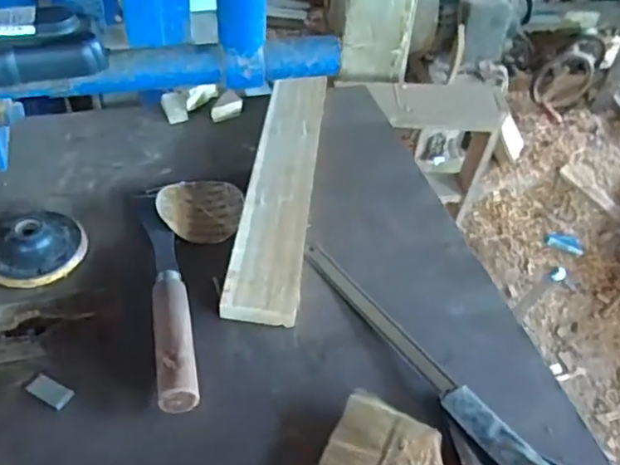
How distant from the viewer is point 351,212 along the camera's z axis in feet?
2.077

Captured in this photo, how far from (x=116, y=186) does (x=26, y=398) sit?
251mm

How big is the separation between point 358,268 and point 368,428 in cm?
16.7

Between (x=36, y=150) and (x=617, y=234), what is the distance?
5.488ft

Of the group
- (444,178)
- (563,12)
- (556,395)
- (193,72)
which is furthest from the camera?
(563,12)

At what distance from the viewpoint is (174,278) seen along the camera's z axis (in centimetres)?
52.8

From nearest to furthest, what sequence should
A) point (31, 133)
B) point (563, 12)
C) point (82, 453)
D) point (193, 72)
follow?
point (193, 72) → point (82, 453) → point (31, 133) → point (563, 12)

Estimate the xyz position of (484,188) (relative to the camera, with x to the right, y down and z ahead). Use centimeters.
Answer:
(54.1, -13.6, 189.4)

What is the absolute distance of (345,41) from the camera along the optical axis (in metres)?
1.296

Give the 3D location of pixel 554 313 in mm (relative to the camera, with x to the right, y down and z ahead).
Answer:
(645, 214, 1622)

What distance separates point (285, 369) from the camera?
1.634 feet

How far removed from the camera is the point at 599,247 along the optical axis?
1.798m

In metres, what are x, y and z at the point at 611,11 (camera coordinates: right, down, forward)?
(0.964, -0.709, 1.971)

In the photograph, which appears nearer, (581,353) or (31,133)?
(31,133)

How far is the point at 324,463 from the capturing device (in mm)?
435

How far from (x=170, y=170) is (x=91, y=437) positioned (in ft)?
1.043

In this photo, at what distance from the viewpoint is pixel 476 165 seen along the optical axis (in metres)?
1.364

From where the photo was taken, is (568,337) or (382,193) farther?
(568,337)

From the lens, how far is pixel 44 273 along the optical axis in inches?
21.20

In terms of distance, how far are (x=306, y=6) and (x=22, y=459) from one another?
2588mm

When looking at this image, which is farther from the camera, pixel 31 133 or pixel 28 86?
pixel 31 133

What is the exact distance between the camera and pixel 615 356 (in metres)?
1.531

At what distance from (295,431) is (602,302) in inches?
57.08
